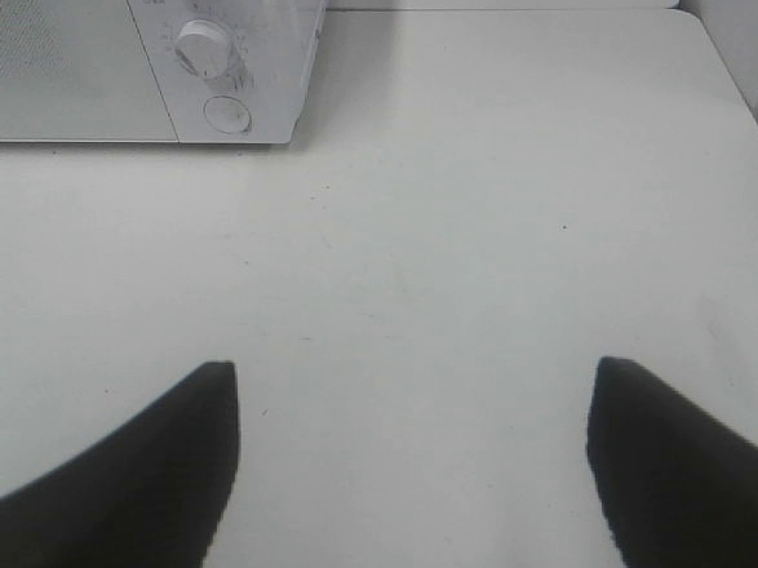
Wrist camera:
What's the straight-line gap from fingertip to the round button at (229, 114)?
43.8 centimetres
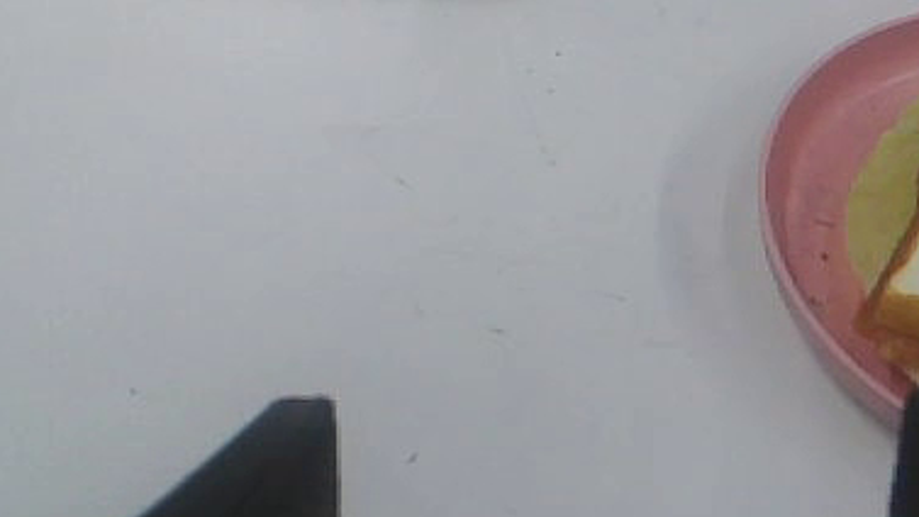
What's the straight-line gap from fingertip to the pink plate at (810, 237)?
34.0 centimetres
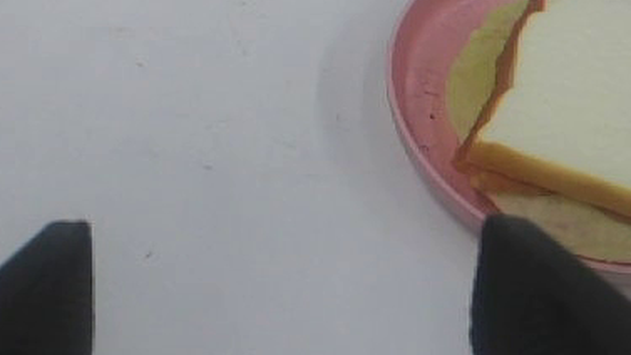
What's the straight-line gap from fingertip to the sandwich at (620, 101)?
31.3 centimetres
